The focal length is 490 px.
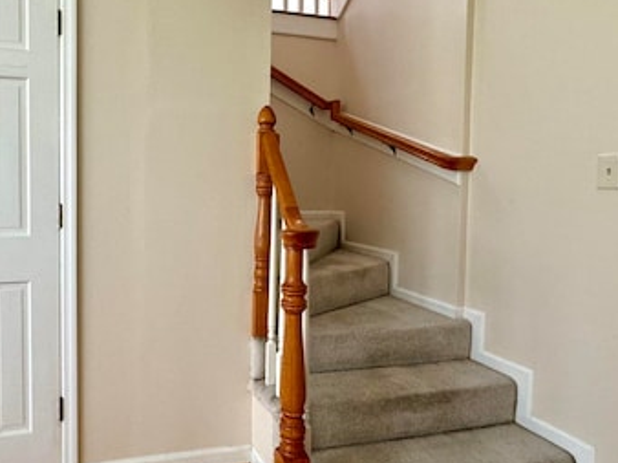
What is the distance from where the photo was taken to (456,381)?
225cm

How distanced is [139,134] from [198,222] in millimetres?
418

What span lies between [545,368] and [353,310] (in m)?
0.81

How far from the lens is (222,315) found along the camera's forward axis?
6.65 feet

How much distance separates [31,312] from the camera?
1.69m

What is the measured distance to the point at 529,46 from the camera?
7.29ft

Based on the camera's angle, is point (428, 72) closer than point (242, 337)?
No

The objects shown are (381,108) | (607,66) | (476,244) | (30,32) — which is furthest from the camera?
(381,108)

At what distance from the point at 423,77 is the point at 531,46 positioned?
2.02 ft

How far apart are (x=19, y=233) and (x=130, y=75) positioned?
729mm

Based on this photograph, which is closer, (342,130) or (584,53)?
(584,53)

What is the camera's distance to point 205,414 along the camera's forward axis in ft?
6.64

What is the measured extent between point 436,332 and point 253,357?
876 millimetres

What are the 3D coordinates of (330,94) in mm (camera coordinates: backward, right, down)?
(-3561, 114, -974)

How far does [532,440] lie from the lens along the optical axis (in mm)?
2181

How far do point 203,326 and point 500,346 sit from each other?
1.30 meters

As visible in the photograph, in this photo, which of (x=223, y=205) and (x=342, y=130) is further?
(x=342, y=130)

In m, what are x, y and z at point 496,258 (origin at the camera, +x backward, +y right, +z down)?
(-2.41, 0.78, 0.11)

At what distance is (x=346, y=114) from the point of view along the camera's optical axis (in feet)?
11.0

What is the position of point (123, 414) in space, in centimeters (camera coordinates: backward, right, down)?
(-187, -74, 72)

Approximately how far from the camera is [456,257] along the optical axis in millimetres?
2551

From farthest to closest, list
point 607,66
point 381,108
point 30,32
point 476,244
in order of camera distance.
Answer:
point 381,108 > point 476,244 > point 607,66 > point 30,32

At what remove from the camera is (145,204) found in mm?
1841
